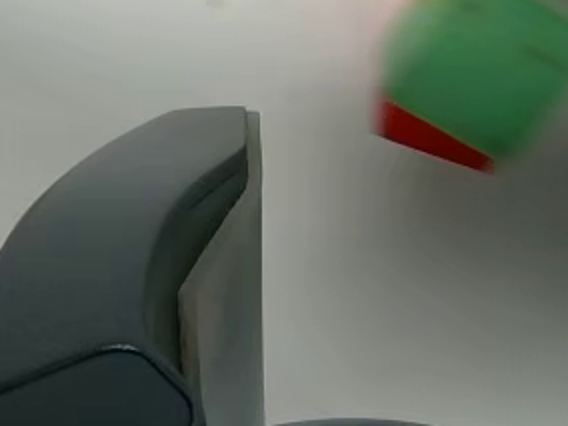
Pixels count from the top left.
What's farther from the viewpoint: the green cube near x=487, y=55 or the point at x=295, y=21?
Answer:
Looks like the point at x=295, y=21.
I want to know how far the point at x=497, y=315 is from the camera.
Answer:
Around 32 cm.
Which object lies further away from the lens, the point at x=287, y=373 or the point at x=153, y=99?
Answer:
the point at x=287, y=373
How far does the point at x=189, y=79 lie from the point of view of this shot?
Answer:
That's 29 cm.
The point at x=439, y=345 is how far from the camera?
Answer:
About 33 cm from the camera.
The point at x=303, y=295 — depth?
Answer:
Approximately 33 cm.
Please give distance of the point at x=153, y=99 from the green cube near x=487, y=55.
Answer:
The distance is about 13 cm.
Distance of the point at x=189, y=79 relative to the point at x=439, y=345?
Answer:
Approximately 15 cm.
